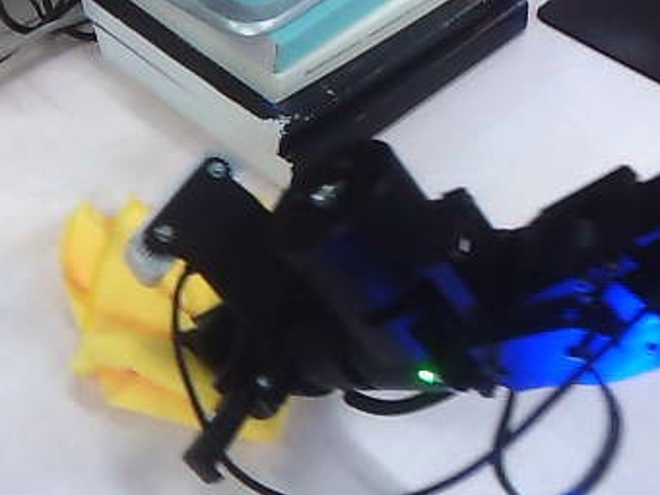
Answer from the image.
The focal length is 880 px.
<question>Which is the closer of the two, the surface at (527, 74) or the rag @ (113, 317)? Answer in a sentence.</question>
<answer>Of the rag @ (113, 317) and the surface at (527, 74), the one nearer the lens is the rag @ (113, 317).</answer>
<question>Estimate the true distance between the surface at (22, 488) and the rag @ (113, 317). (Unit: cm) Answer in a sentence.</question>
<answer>The surface at (22, 488) and the rag @ (113, 317) sit about 10.3 centimetres from each other.</answer>
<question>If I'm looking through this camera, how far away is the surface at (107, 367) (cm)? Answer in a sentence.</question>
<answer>The z-distance from the camera to the surface at (107, 367) is 48.2 centimetres.</answer>
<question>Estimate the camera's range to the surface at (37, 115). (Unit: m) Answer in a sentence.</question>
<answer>From the viewpoint of this photo, the surface at (37, 115) is 0.646 metres away.</answer>
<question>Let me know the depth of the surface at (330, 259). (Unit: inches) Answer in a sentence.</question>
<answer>The camera sees the surface at (330, 259) at a depth of 12.7 inches.</answer>
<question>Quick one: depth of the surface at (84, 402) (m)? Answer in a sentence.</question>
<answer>The surface at (84, 402) sits 0.495 metres from the camera.</answer>
